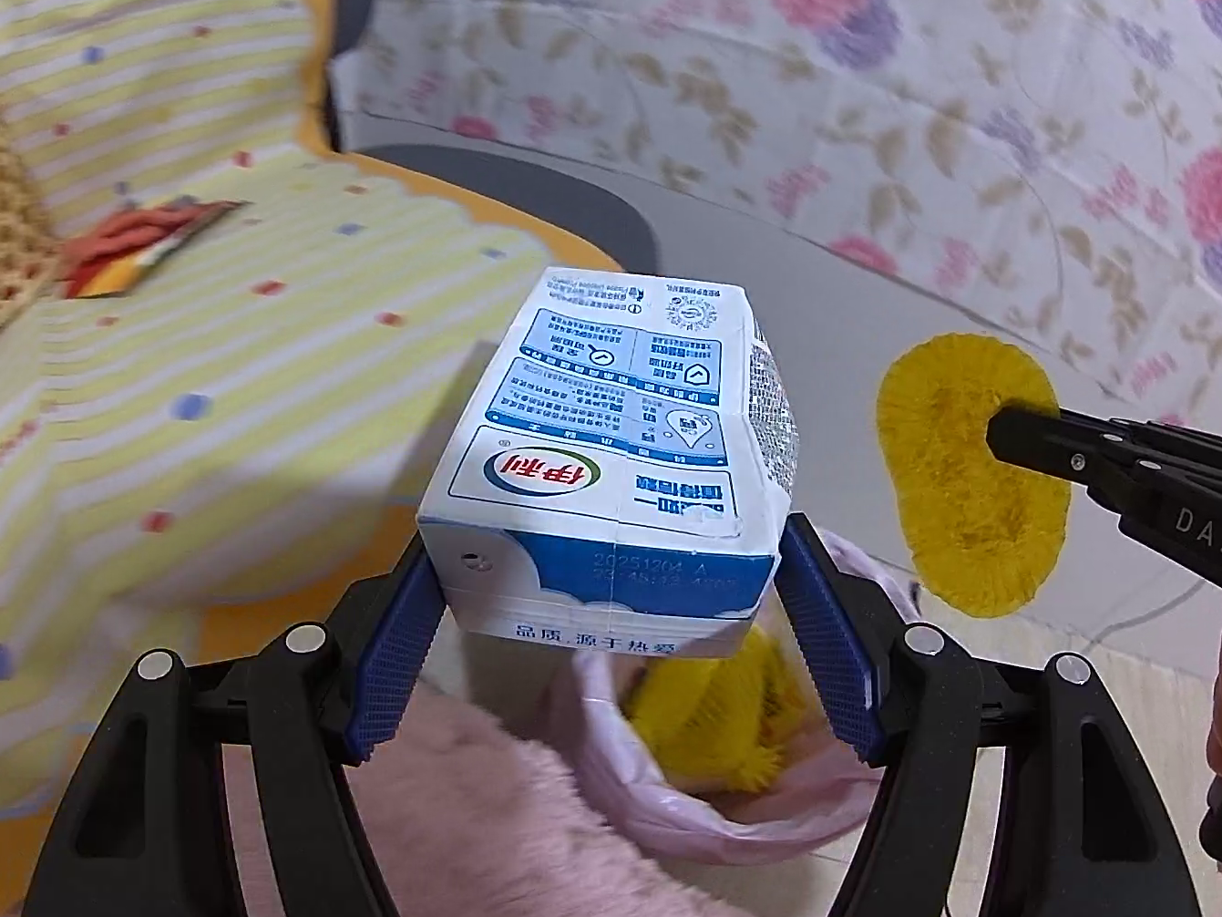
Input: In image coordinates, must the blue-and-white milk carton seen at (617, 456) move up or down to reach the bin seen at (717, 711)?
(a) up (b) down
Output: (b)
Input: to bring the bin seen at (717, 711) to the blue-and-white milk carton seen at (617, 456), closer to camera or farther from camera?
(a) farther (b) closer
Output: (b)
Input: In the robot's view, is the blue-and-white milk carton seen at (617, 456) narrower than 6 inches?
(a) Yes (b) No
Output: (a)
